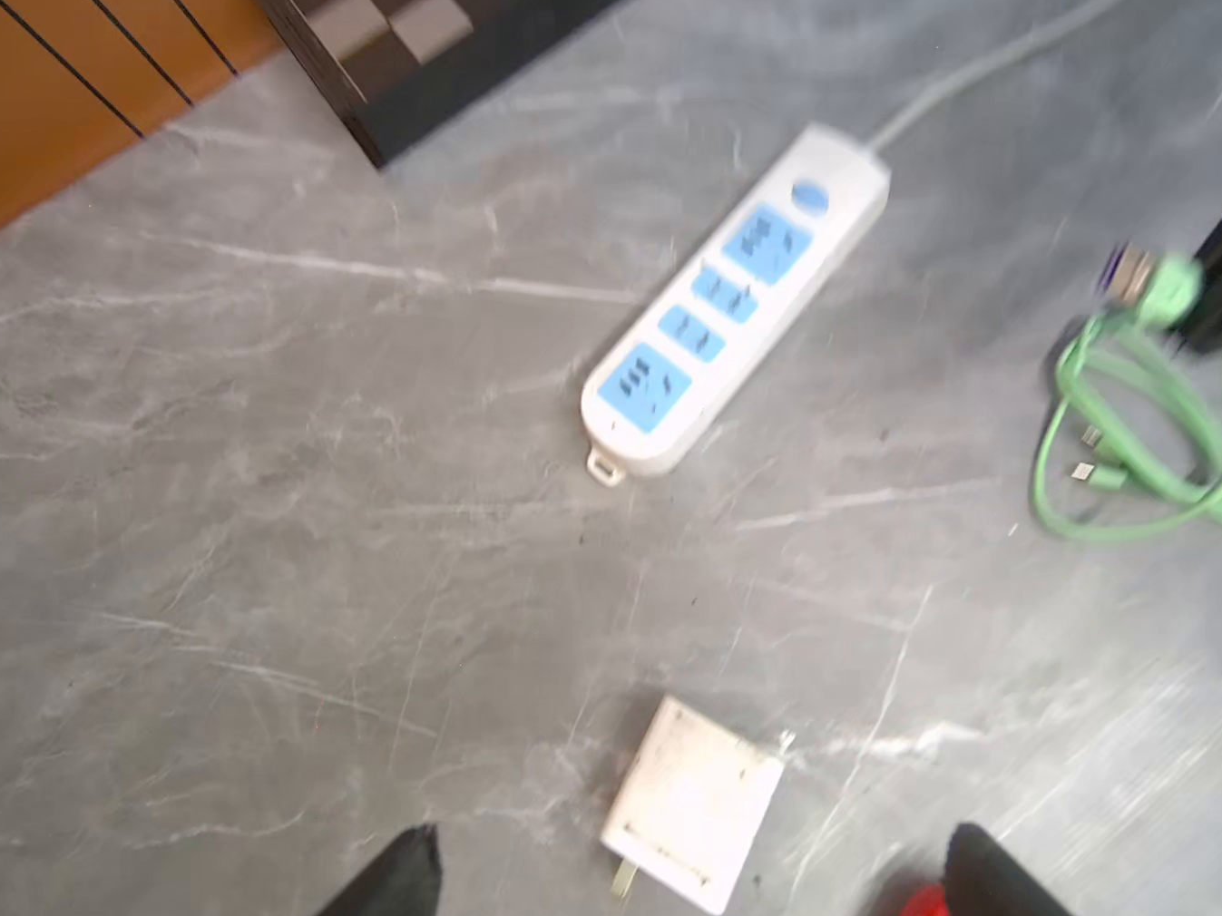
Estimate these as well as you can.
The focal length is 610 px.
Give me the longest visible dimension of the power strip near column 691, row 349.

20.3 cm

How wide is the power strip near column 691, row 349, for grasping purposes?

5.6 cm

Planning a pinch grasp: is the white charger block near column 698, row 787 narrower than the 10 cm finger gap?

Yep

Is it the power strip near column 691, row 349 or the white charger block near column 698, row 787 that's farther from the camera?

The power strip

